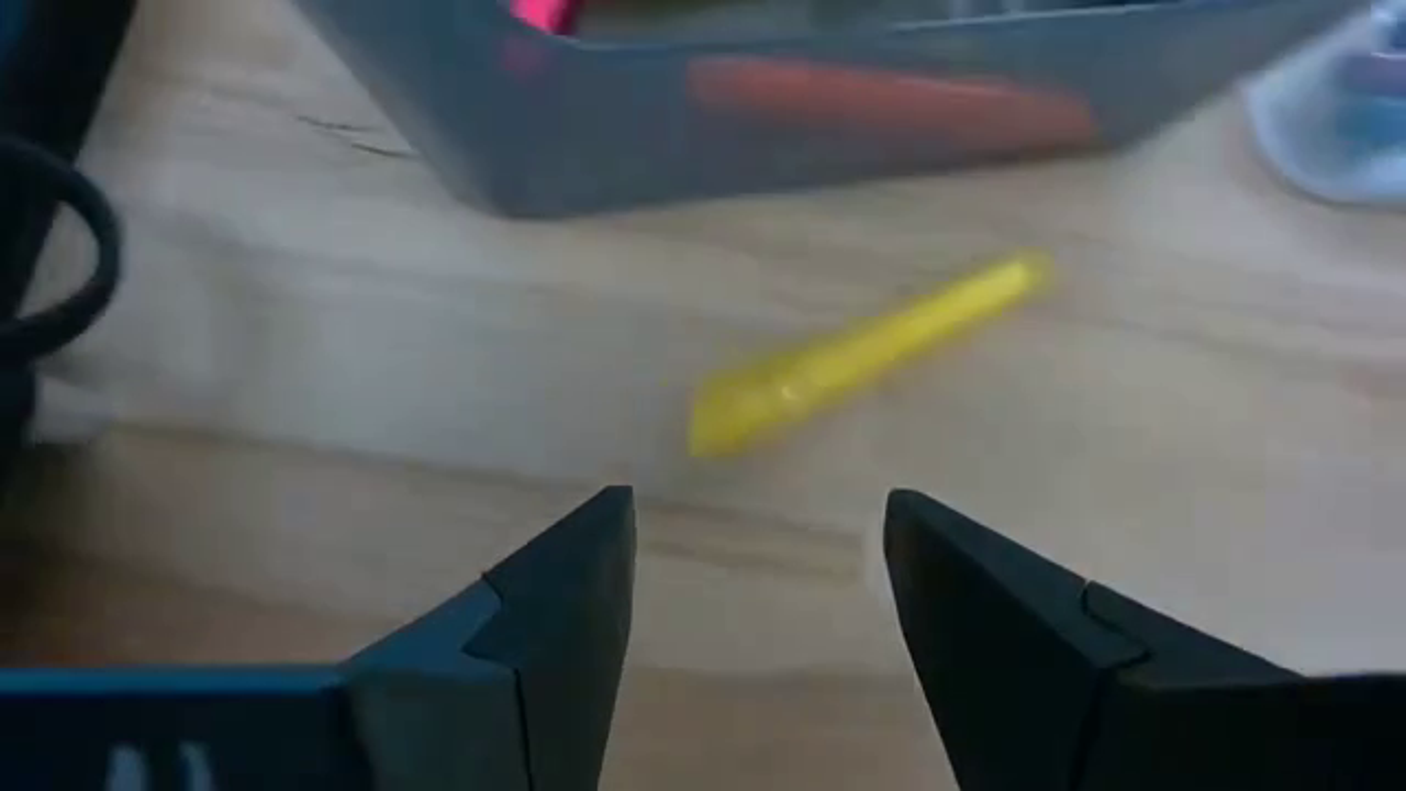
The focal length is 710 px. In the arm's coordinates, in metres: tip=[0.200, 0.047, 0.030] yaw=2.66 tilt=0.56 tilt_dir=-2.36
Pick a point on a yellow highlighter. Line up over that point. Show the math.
Yellow highlighter: pixel (763, 396)
Where the gripper would land: (724, 529)
Offset right in the image ≈ 0.008 m
Offset up in the image ≈ 0.027 m
Image right, in the arm's axes = (cos(yaw), sin(yaw)) = (cos(2.66), sin(2.66)) = (-0.886, 0.463)
Image up, in the arm's axes = (-sin(yaw), cos(yaw)) = (-0.463, -0.886)
Move = offset right × image right + offset up × image up = 0.008 × (-0.886, 0.463) + 0.027 × (-0.463, -0.886) = (-0.020, -0.020) m
Goal = tip + move = (0.200, 0.047) + (-0.020, -0.020) = (0.180, 0.027) m
Distance to move = √((-0.020)² + (-0.020)²) = 0.028 m
Already lined up (within 0.02 m)? 0.028 ≥ 0.02, so no
